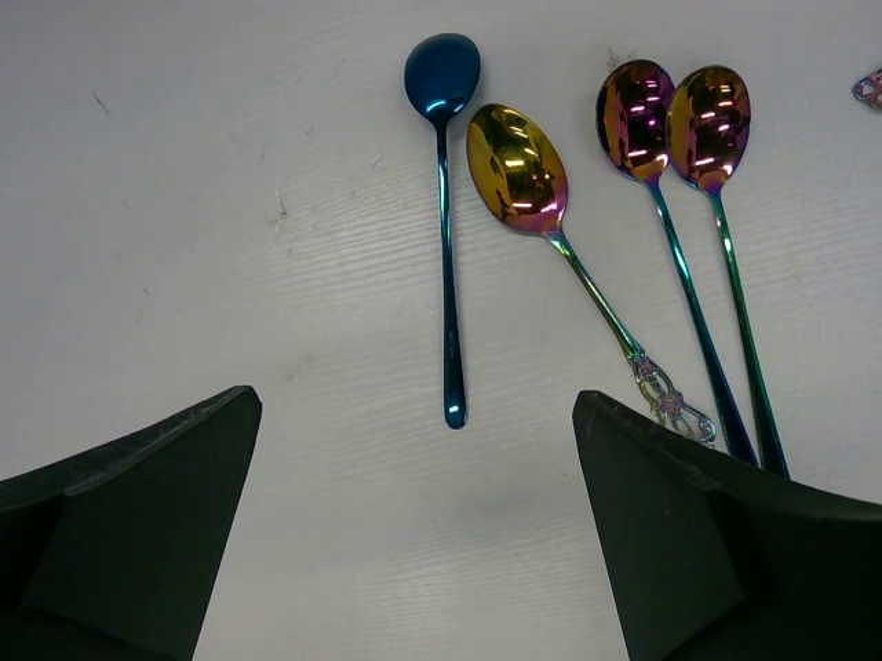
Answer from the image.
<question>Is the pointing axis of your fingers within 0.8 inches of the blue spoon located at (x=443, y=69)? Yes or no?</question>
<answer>Yes.</answer>
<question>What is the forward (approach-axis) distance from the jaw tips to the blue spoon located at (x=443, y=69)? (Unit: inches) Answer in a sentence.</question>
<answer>The along-axis distance from the fingertips to the blue spoon located at (x=443, y=69) works out to 7.7 inches.</answer>
